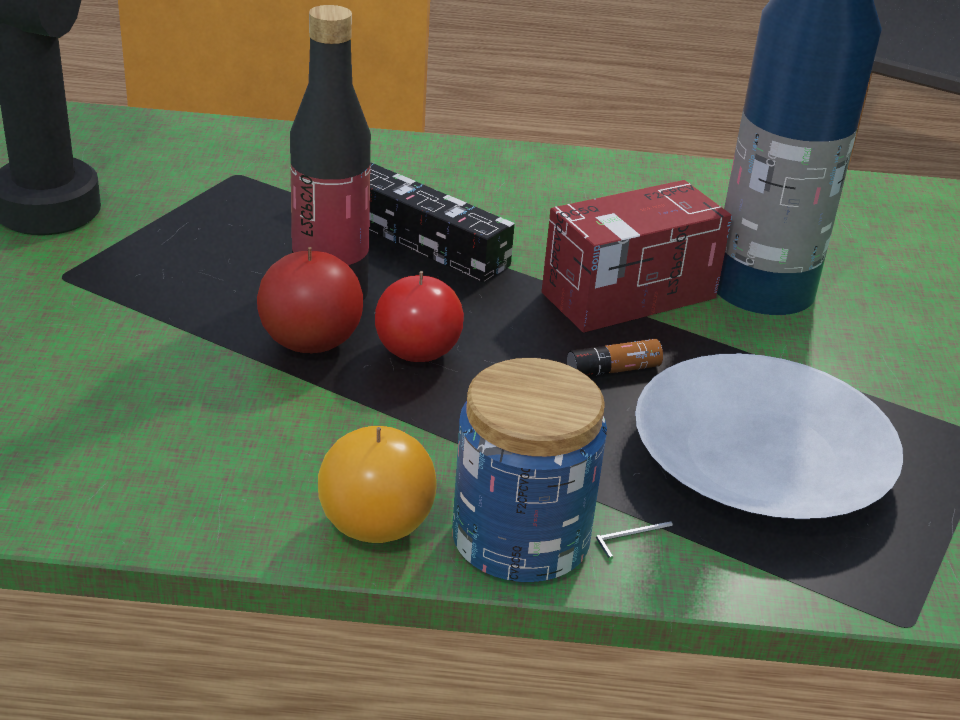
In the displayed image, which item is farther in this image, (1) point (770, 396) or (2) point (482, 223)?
(2) point (482, 223)

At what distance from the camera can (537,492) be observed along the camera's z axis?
763mm

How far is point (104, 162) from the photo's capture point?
1.225 m

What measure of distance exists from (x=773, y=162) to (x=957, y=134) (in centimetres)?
237.9

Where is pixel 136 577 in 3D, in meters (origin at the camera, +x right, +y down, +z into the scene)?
(-0.208, 0.132, 0.804)

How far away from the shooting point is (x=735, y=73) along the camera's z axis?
133.65 inches

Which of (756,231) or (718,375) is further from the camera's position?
(756,231)

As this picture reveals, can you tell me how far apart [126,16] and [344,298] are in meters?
1.362

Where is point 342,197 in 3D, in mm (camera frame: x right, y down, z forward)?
(-102, -121, 990)

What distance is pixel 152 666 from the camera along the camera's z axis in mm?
1675

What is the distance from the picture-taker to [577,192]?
123.7 centimetres

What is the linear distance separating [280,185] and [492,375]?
0.490 metres

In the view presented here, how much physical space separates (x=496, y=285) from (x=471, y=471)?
13.34 inches

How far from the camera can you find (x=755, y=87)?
1.003 metres

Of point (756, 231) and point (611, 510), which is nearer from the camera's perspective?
point (611, 510)

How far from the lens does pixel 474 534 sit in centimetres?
79.9

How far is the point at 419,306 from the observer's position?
0.957 meters
